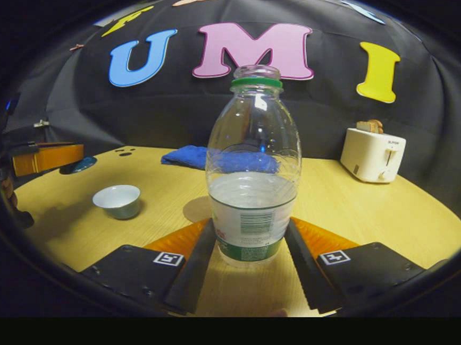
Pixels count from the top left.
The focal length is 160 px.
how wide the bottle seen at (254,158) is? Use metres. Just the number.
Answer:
0.062
